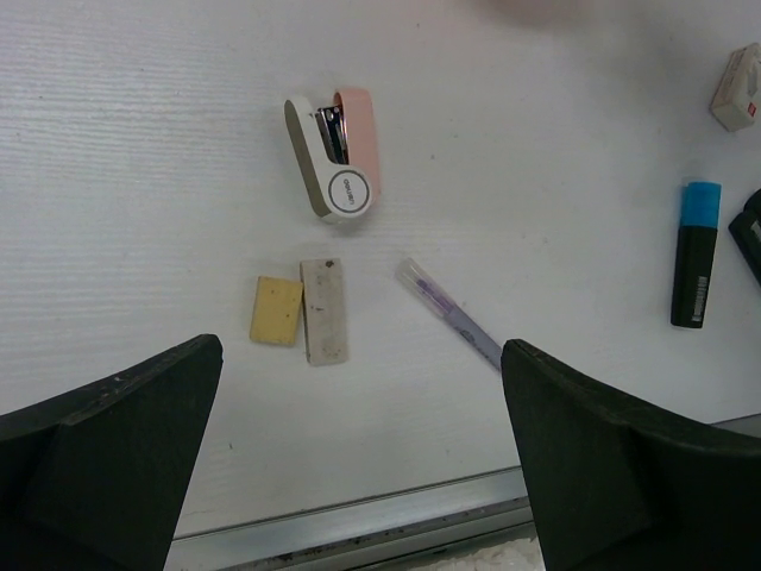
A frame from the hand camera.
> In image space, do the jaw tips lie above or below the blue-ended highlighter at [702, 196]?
Below
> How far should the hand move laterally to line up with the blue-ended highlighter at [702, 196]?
Right: 23.7 cm
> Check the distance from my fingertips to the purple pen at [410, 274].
Approximately 12.2 cm
